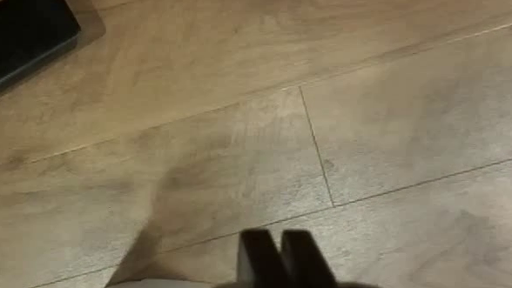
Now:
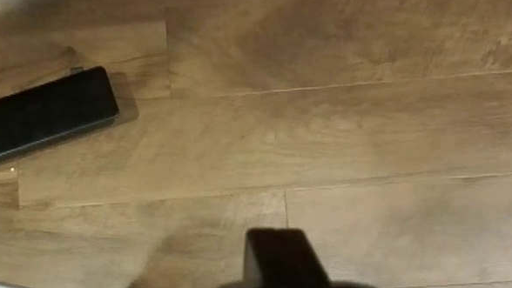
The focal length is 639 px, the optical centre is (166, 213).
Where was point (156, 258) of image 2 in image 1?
[163, 198]
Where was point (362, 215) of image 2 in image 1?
[398, 95]
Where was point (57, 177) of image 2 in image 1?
[25, 126]
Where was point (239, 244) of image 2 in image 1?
[258, 160]
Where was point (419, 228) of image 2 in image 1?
[468, 97]
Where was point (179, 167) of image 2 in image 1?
[168, 83]
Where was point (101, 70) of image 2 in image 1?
out of view
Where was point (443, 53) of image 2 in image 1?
out of view
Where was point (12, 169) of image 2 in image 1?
out of view
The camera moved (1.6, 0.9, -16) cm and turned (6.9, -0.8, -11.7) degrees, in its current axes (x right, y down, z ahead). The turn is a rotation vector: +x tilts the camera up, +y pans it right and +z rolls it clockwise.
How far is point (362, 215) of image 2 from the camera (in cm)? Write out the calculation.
In image 1: (398, 95)
Lens distortion: small
Without the rotation = (398, 95) rotated by (-6.9, 0.8, 11.7) degrees = (417, 222)
Shift in x = 417 − 362 = 55 px
Pixels from centre = 417 − 166 = 251 px
Depth = (focal length × move right − pixels from centre × move ahead) ÷ shift = (639 × 1.6 − 251 × (-16)) ÷ 55 = (1022.4 − (-4016)) ÷ 55 = 5038.4 ÷ 55 = 91.6 cm
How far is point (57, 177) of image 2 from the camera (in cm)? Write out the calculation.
In image 1: (25, 126)
Lens distortion: small
Without the rotation = (25, 126) rotated by (-6.9, 0.8, 11.7) degrees = (48, 178)
Shift in x = 48 − 57 = -9 px, too small to triangulate
Depth ≈ 97.5 cm
